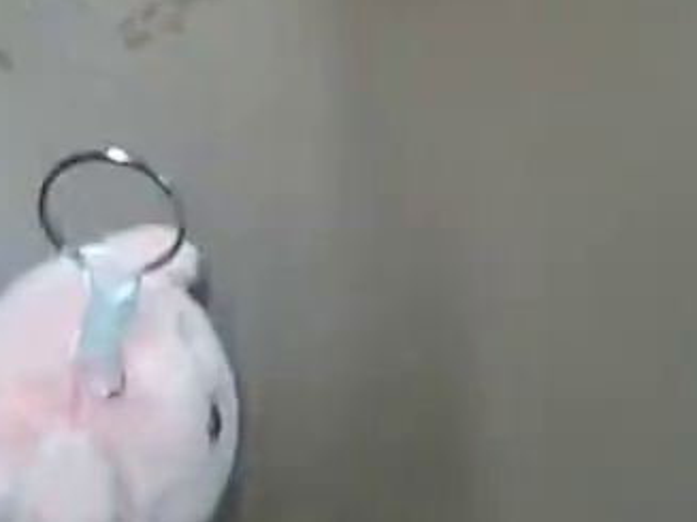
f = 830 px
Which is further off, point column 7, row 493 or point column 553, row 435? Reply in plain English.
Point column 553, row 435 is more distant.
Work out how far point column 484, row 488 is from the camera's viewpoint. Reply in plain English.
I'd say 256 millimeters.
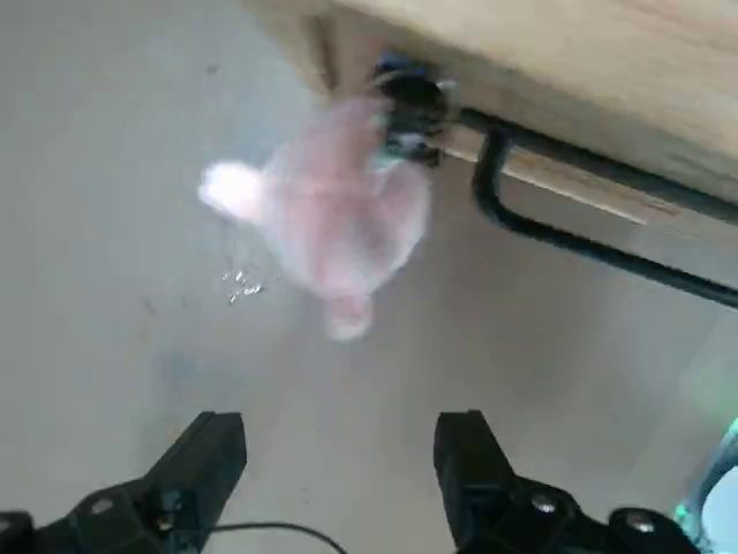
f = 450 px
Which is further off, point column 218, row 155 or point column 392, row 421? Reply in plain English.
Point column 392, row 421 is more distant.
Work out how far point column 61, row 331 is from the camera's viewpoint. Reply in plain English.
I'd say 423 millimeters.
